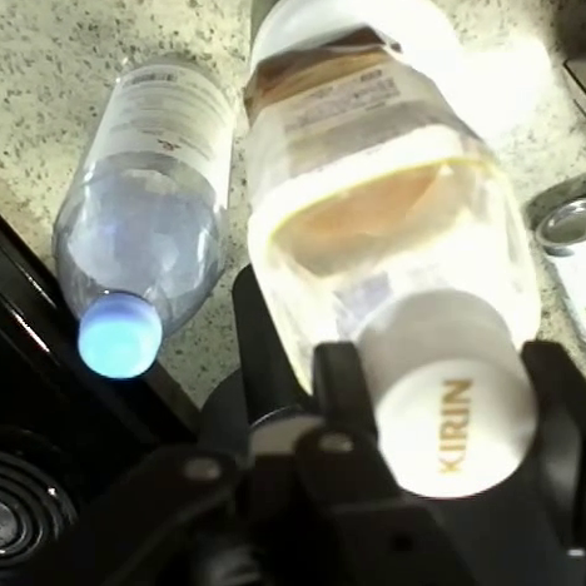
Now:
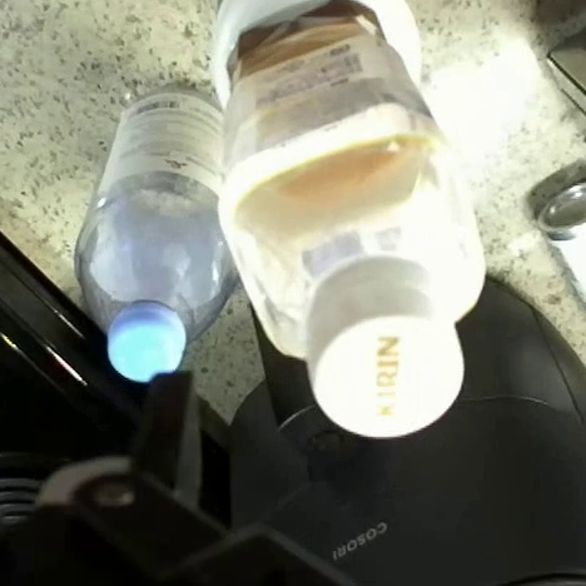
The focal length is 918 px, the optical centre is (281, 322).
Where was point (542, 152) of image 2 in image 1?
[547, 162]
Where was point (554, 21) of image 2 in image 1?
[573, 29]
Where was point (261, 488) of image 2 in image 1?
hidden
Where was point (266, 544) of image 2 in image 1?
on the gripper
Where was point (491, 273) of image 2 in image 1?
hidden
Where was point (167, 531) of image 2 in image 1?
on the gripper
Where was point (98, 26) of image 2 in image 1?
out of view
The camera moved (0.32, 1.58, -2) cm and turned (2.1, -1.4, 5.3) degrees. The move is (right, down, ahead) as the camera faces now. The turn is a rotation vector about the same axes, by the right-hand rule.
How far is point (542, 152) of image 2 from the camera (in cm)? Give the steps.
Match in image 1: (547, 162)
Lens distortion: small
With the camera's turn undone = (547, 162) rotated by (-2.1, 1.4, -5.3) degrees = (555, 171)
Shift in y = 171 − 152 = 19 px
Pixels from centre = 171 − 322 = -151 px
Depth = (focal length × move down − pixels from centre × move ahead) / shift = (918 × 1.58 − (-151) × (-2)) / 19 = (1450.44 − 302) / 19 = 1148.44 / 19 = 60.4 cm
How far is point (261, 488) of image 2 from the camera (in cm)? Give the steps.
Match in image 1: hidden, so can't triangulate
Depth by eye ≈ 59.2 cm
